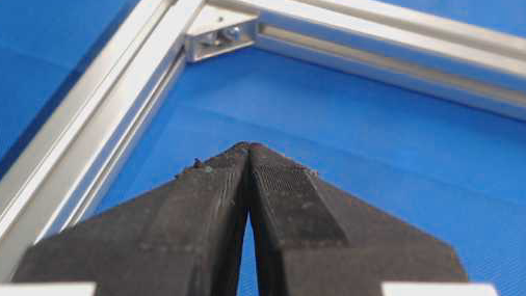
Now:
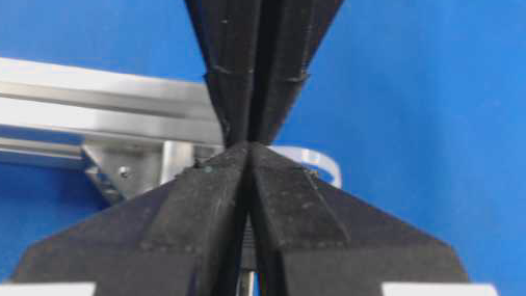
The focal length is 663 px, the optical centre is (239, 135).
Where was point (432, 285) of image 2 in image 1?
on the gripper
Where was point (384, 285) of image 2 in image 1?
on the gripper
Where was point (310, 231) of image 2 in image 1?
on the gripper
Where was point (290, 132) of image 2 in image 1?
out of view
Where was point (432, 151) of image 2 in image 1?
out of view
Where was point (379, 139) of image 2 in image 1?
out of view
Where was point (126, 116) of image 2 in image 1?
out of view
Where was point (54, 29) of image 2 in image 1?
out of view
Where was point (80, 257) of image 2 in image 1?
on the gripper
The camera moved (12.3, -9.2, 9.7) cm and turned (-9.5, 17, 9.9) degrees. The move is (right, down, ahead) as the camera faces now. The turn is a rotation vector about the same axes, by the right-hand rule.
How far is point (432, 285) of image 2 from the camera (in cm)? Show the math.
Same point in image 1: it moves with the camera, so can't triangulate
Depth ≈ 7.0 cm
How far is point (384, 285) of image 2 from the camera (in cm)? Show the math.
Same point in image 1: it moves with the camera, so can't triangulate
Depth ≈ 7.0 cm
